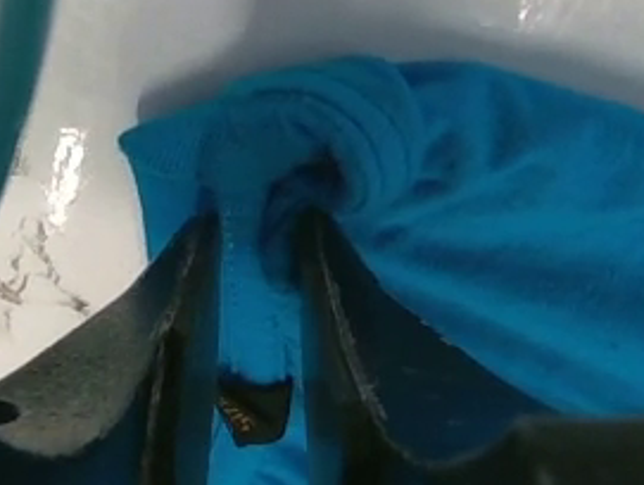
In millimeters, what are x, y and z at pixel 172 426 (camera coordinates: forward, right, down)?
(108, -17, 21)

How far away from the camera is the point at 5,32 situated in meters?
0.131

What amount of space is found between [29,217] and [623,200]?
96mm

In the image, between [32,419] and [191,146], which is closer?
[32,419]

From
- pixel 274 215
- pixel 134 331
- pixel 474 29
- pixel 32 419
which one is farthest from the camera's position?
pixel 274 215

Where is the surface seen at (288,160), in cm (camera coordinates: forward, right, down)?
(14.1, -0.5, -1.2)

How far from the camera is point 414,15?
0.125 meters

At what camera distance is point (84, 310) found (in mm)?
175

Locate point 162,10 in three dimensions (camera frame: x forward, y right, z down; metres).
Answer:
(0.127, -0.022, -0.032)

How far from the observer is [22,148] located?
147 mm

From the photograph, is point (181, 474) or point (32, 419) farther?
point (181, 474)

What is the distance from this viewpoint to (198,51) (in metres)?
0.132

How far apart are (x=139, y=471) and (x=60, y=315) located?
0.097 metres

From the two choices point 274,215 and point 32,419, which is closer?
point 32,419

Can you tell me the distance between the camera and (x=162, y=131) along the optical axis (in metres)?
0.139

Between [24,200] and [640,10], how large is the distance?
10.1 cm

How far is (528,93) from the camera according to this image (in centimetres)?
13.0

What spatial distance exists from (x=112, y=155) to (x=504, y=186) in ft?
0.200

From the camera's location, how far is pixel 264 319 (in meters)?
0.166

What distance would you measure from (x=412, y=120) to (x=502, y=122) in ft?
0.041

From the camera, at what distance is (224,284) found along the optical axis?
160mm

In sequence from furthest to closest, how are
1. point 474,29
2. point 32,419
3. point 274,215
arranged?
point 274,215, point 474,29, point 32,419

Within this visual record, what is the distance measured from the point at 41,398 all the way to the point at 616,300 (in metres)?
0.102
